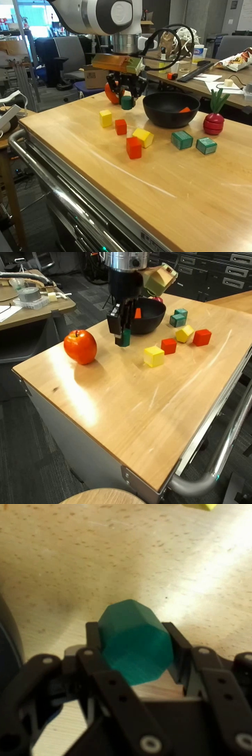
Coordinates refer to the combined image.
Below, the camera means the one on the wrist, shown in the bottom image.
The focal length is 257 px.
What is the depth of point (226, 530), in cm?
16.7
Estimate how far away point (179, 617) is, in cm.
19.6
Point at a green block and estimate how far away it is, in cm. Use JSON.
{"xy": [135, 654], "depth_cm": 13.8}
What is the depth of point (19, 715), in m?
0.086
